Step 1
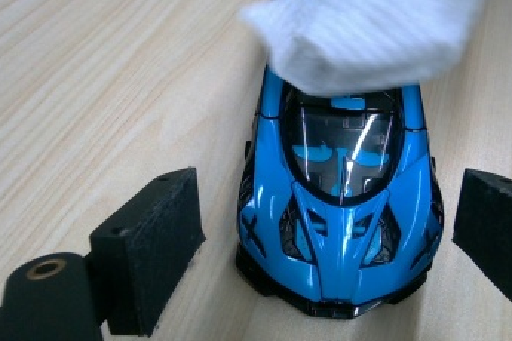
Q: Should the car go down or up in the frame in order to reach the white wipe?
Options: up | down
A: up
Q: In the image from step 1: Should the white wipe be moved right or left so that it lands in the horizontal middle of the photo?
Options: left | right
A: left
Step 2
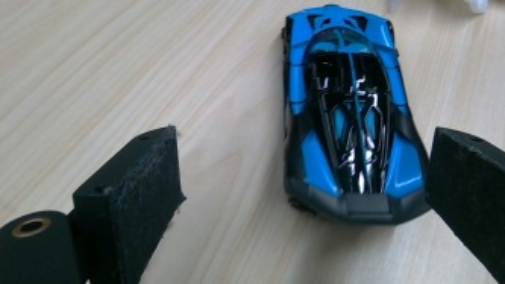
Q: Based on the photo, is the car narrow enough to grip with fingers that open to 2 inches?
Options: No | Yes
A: No
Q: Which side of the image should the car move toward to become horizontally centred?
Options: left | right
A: left
